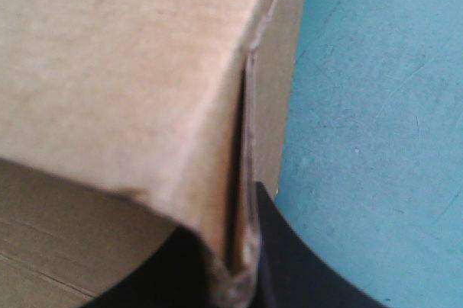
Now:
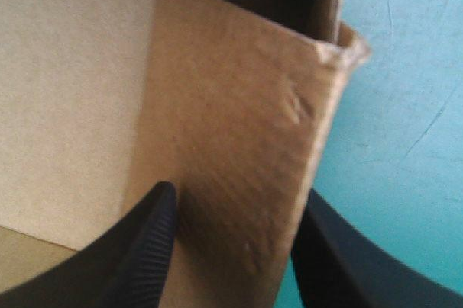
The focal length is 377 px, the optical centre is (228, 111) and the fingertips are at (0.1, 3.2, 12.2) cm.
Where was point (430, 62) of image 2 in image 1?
[447, 159]
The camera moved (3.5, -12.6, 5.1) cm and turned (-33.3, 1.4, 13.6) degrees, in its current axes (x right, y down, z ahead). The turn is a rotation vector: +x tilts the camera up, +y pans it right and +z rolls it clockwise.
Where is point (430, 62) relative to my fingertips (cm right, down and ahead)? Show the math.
Match in image 1: (447, 159)
Lens distortion: small
With the camera's turn undone = (447, 159) rotated by (33.3, -1.4, -13.6) degrees = (443, -133)
Shift in y = -133 − 62 = -195 px
Pixels from centre = -133 − 111 = -244 px
Depth = (focal length × move down − pixels from centre × move ahead) / shift = (377 × (-12.6) − (-244) × 5.1) / (-195) = (-4750.2 − (-1244.4)) / (-195) = -3505.8 / (-195) = 18.0 cm
Right of the camera = (x − centre x) × depth / focal length = (430 − 228) × 18.0 / 377 = 9.6 cm
Down from the camera = (y − centre y) × depth / focal length = (62 − 111) × 18.0 / 377 = -2.3 cm
From the fingertips = (right, down, depth) − fingertips = (9.6, -2.3, 18.0) − (0.1, 3.2, 12.2) = (9.5, -5.5, 5.8) cm
If I closed now, would that point be between the fingertips? no
